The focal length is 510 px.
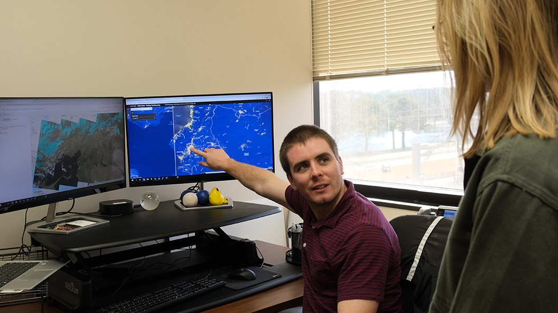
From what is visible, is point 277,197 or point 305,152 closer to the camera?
point 305,152

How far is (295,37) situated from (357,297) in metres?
2.02

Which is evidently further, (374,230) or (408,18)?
(408,18)

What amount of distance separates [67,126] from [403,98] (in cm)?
180

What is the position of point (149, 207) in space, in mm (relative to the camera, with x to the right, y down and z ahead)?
(-535, 212, 2102)

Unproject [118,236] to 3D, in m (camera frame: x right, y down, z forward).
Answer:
(-0.53, 0.26, 1.67)

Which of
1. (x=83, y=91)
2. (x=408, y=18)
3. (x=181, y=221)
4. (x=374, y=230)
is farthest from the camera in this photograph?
(x=408, y=18)

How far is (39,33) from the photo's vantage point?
211 cm

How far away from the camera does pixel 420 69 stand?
269 cm

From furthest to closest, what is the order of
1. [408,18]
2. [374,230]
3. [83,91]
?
1. [408,18]
2. [83,91]
3. [374,230]

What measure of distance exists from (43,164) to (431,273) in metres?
1.30

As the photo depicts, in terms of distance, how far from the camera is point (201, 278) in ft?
6.17

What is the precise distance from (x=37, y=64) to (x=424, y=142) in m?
1.93

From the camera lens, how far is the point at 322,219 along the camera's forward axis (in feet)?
5.41

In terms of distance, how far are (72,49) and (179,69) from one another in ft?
1.73

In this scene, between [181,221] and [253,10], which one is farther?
[253,10]

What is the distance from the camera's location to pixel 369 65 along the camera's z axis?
2924 mm

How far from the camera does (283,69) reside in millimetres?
3007

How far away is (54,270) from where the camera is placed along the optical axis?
1.48 m

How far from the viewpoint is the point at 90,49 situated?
2.26m

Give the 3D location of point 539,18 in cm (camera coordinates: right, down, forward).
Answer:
(33, -18, 65)

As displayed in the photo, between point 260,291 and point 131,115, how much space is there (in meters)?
0.88

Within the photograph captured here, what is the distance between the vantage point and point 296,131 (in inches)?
66.8
